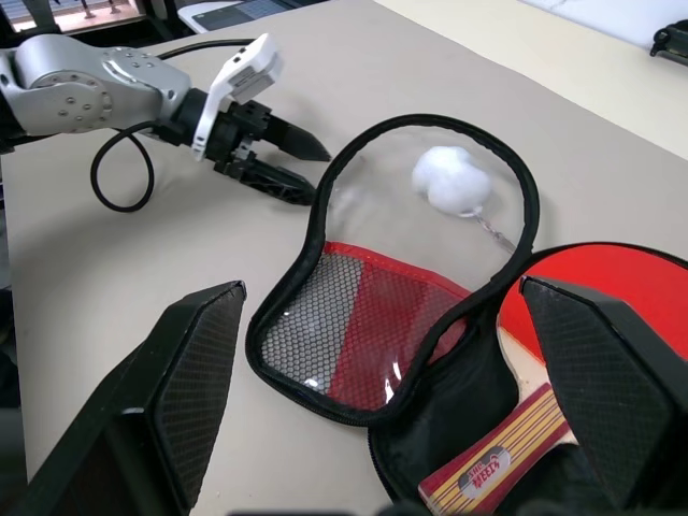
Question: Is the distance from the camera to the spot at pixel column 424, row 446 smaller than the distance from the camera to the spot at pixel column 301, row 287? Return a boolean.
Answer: True

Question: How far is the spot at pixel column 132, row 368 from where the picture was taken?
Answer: 0.065m

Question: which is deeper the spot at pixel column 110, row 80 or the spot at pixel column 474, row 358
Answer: The spot at pixel column 110, row 80

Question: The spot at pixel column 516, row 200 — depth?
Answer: 0.373m

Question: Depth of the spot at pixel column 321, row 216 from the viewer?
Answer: 0.349m

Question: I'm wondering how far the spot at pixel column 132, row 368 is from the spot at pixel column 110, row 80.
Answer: 0.320m

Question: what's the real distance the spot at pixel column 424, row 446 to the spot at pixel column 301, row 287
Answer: 0.138m

